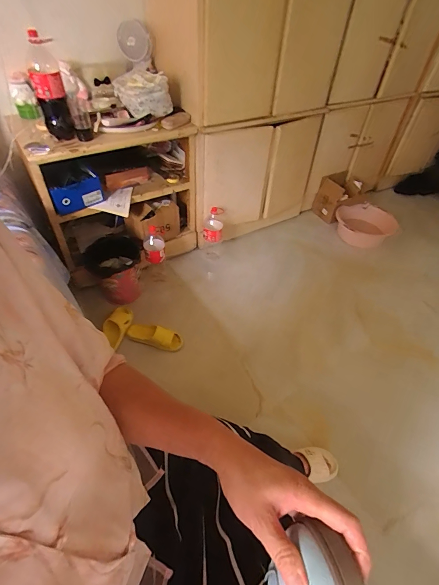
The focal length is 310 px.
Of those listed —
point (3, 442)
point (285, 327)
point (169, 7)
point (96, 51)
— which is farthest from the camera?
point (285, 327)

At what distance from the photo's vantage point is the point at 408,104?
6.222ft

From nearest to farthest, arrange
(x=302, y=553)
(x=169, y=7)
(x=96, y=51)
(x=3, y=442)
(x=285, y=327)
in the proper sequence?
1. (x=3, y=442)
2. (x=302, y=553)
3. (x=169, y=7)
4. (x=96, y=51)
5. (x=285, y=327)

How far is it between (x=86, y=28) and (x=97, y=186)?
0.592 m

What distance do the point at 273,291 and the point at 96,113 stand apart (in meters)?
1.219

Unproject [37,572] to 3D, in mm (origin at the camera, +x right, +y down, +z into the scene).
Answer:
(-125, 193, 215)

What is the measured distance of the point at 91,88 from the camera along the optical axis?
4.468 ft

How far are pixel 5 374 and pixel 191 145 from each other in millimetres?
1399

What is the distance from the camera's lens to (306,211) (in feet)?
7.114

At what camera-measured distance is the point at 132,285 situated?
5.017ft

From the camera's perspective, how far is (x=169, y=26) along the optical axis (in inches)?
47.42

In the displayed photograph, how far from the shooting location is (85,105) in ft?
3.969

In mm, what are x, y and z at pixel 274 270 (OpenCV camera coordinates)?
(335, -134, 1897)

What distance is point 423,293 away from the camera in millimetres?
1764

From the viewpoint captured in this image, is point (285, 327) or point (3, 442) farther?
point (285, 327)

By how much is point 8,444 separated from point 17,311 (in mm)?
96

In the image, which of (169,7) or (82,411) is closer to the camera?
(82,411)

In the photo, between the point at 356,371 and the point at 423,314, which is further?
the point at 423,314

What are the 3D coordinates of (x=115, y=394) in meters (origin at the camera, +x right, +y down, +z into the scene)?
(-0.124, 0.122, 0.376)

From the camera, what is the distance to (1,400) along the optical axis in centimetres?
21.5

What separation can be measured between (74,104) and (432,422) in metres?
1.887

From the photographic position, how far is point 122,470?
0.330 m

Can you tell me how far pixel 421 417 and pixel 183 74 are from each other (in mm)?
1713
